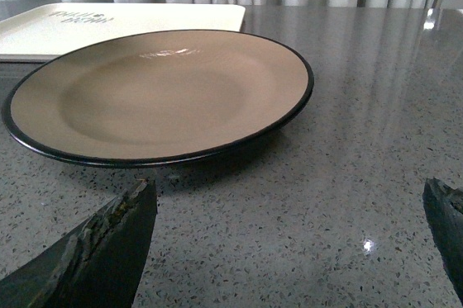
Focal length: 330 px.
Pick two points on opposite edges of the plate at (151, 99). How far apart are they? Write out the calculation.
Real size ≈ 20.6 cm
Edges: (3, 119), (312, 77)
Apparent size = √((312 - 3)² + (119 - 77)²) = 312 px
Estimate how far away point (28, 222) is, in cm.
19.3
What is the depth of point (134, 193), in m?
0.087
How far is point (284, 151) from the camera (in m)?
0.253
